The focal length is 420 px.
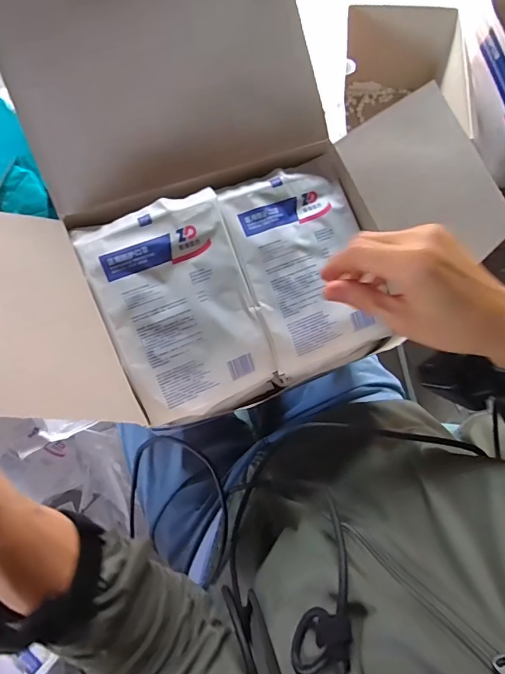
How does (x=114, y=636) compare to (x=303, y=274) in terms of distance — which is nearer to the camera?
(x=114, y=636)

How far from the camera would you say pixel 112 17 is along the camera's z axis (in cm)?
34.1

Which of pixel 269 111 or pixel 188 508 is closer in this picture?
pixel 269 111

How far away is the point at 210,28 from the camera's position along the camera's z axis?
360 mm

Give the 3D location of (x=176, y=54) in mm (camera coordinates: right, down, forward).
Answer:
(-65, -241, 362)

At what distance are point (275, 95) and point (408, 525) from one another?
364 millimetres

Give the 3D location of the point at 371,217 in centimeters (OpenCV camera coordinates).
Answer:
(10.8, -10.8, 38.4)

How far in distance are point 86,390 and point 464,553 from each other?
25.7 cm

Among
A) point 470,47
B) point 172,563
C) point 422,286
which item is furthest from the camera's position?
point 470,47

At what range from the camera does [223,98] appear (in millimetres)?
379

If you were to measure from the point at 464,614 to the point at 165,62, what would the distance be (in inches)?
17.21

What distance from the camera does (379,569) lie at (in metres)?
0.256

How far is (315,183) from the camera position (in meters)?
0.403

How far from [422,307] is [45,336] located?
253 millimetres

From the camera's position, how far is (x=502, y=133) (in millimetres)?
698

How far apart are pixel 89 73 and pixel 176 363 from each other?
0.815 ft

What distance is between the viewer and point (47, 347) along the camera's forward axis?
29.4 cm

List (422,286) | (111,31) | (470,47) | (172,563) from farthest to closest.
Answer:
(470,47) > (172,563) > (111,31) > (422,286)

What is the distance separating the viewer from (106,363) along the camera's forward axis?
0.325 meters

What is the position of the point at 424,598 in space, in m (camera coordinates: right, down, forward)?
(0.090, 0.137, 0.222)

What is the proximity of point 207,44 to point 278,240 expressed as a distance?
17.6cm

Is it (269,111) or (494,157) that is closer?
(269,111)

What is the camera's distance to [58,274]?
1.075 feet
